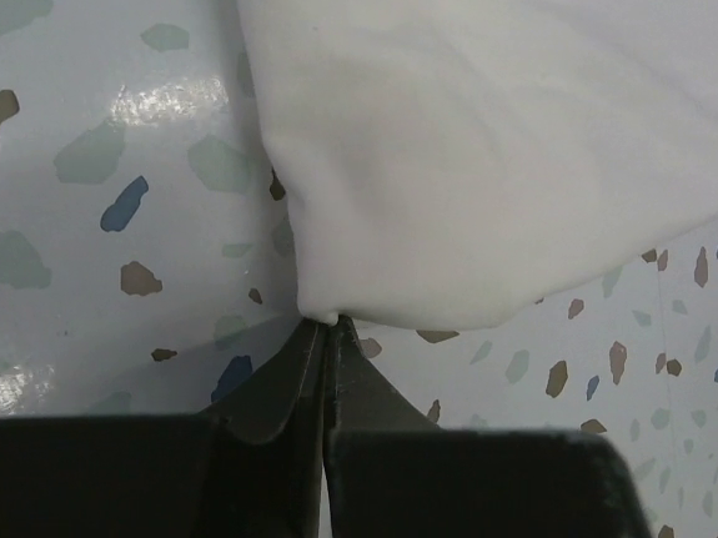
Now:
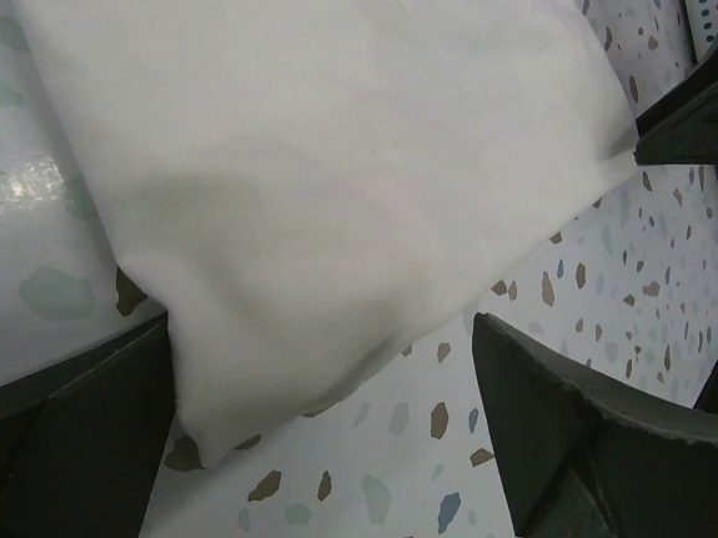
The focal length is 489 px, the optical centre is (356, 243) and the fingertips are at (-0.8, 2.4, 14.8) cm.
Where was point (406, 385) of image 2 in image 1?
[531, 333]
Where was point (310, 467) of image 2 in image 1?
[420, 391]
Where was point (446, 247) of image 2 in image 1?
[606, 195]
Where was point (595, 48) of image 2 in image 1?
out of view
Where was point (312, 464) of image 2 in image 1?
[423, 389]
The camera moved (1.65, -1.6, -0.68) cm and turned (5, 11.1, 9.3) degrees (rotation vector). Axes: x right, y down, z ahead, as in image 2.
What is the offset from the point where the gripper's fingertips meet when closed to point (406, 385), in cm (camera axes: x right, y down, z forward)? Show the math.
Same point in image 1: (531, 333)
Lens distortion: small
Without the rotation = (531, 333) rotated by (-5, -11.1, -9.3) degrees = (447, 351)
Disparity in x = 447 - 406 = 41 px
Pixels from centre = 447 - 356 = 91 px
Depth = (focal length * move right - pixels from centre * move ahead) / disparity = (489 * 1.65 - 91 * (-0.68)) / 41 = (806.85 - (-61.88)) / 41 = 868.73 / 41 = 21.2 cm
Right of the camera = (x - centre x) * depth / focal length = (406 - 356) * 21.2 / 489 = 2.2 cm
Down from the camera = (y - centre y) * depth / focal length = (385 - 243) * 21.2 / 489 = 6.2 cm
Offset = (right, down, depth) - fingertips = (2.2, 6.2, 21.2) - (-0.8, 2.4, 14.8) = (3.0, 3.8, 6.4) cm
Between the fingers? no
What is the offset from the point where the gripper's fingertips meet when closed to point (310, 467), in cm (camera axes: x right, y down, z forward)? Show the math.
Same point in image 1: (420, 391)
Lens distortion: small
Without the rotation = (420, 391) rotated by (-5, -11.1, -9.3) degrees = (353, 432)
Disparity in x = 353 - 310 = 43 px
Pixels from centre = 353 - 356 = -3 px
Depth = (focal length * move right - pixels from centre * move ahead) / disparity = (489 * 1.65 - (-3) * (-0.68)) / 43 = (806.85 - 2.04) / 43 = 804.81 / 43 = 18.7 cm
Right of the camera = (x - centre x) * depth / focal length = (310 - 356) * 18.7 / 489 = -1.8 cm
Down from the camera = (y - centre y) * depth / focal length = (467 - 243) * 18.7 / 489 = 8.6 cm
Offset = (right, down, depth) - fingertips = (-1.8, 8.6, 18.7) - (-0.8, 2.4, 14.8) = (-1.0, 6.2, 3.9) cm
Between the fingers? no
